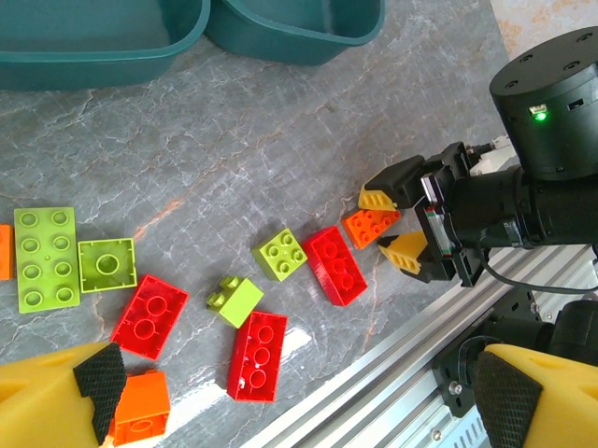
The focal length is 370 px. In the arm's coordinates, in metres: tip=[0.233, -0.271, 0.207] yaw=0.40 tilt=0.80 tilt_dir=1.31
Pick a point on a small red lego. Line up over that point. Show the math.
Small red lego: pixel (148, 319)
Spot straight below the gripper: (161, 313)
Error right in the picture: about -0.008 m
Error up in the picture: about -0.004 m
Picture right, in the arm's axes = (cos(yaw), sin(yaw)) = (cos(0.40), sin(0.40)) = (0.921, 0.389)
Picture up, in the arm's axes = (-sin(yaw), cos(yaw)) = (-0.389, 0.921)
Move = error right * picture right + error up * picture up = -0.008 * (0.921, 0.389) + (-0.004) * (-0.389, 0.921) = (-0.006, -0.007) m
Goal = tip + move = (0.233, -0.271) + (-0.006, -0.007) = (0.227, -0.278) m
Distance to move = sqrt((-0.006)^2 + (-0.007)^2) = 0.009 m
Lined up to begin with (within 0.02 m)? 0.009 < 0.02, so yes
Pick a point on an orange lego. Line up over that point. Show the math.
Orange lego: pixel (364, 226)
Spot straight below the gripper: (161, 313)
Error right in the picture: about 0.185 m
Error up in the picture: about 0.071 m
Picture right, in the arm's axes = (cos(yaw), sin(yaw)) = (cos(0.40), sin(0.40)) = (0.921, 0.389)
Picture up, in the arm's axes = (-sin(yaw), cos(yaw)) = (-0.389, 0.921)
Move = error right * picture right + error up * picture up = 0.185 * (0.921, 0.389) + 0.071 * (-0.389, 0.921) = (0.143, 0.137) m
Goal = tip + move = (0.233, -0.271) + (0.143, 0.137) = (0.376, -0.134) m
Distance to move = sqrt(0.143^2 + 0.137^2) = 0.198 m
Lined up to begin with (within 0.02 m)? 0.198 >= 0.02, so no
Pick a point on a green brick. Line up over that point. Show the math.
Green brick: pixel (44, 231)
Spot straight below the gripper: (161, 313)
Error right in the picture: about -0.069 m
Error up in the picture: about 0.052 m
Picture right, in the arm's axes = (cos(yaw), sin(yaw)) = (cos(0.40), sin(0.40)) = (0.921, 0.389)
Picture up, in the arm's axes = (-sin(yaw), cos(yaw)) = (-0.389, 0.921)
Move = error right * picture right + error up * picture up = -0.069 * (0.921, 0.389) + 0.052 * (-0.389, 0.921) = (-0.084, 0.021) m
Goal = tip + move = (0.233, -0.271) + (-0.084, 0.021) = (0.149, -0.250) m
Distance to move = sqrt((-0.084)^2 + 0.021^2) = 0.087 m
Lined up to begin with (within 0.02 m)? 0.087 >= 0.02, so no
